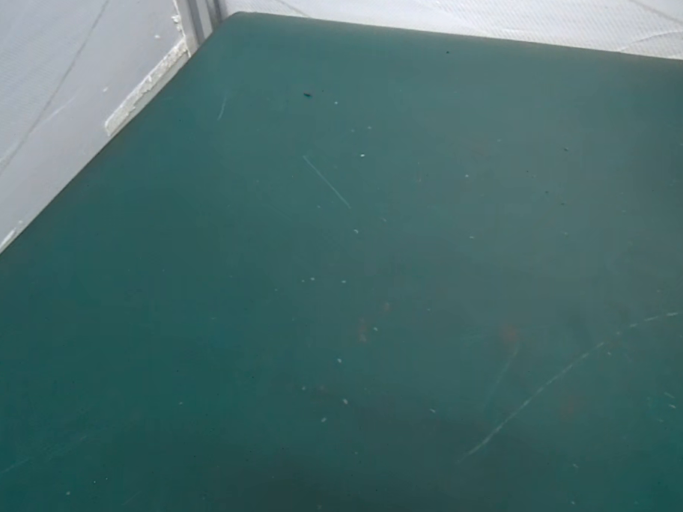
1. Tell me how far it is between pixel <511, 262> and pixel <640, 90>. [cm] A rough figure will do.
19
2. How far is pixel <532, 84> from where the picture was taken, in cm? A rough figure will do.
35
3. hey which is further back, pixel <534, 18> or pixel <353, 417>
pixel <534, 18>
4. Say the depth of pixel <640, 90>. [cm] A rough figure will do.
34
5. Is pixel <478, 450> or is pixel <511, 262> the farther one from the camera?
pixel <511, 262>
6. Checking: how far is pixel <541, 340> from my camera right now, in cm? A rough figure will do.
21
